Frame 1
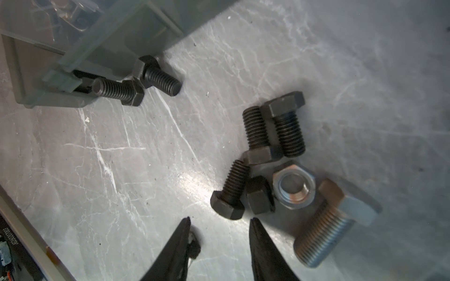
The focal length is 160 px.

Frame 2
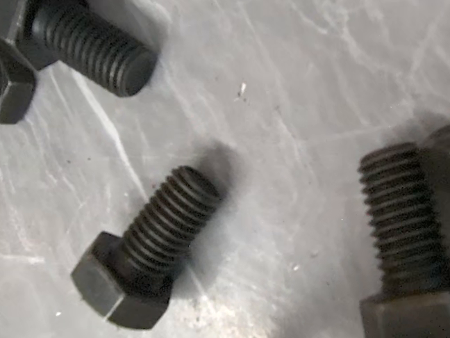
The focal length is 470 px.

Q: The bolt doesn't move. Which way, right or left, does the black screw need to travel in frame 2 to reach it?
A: Right.
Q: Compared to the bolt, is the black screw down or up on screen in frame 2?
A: Up.
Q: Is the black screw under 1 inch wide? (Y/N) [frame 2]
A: Y.
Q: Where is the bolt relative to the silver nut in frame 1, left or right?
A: Left.
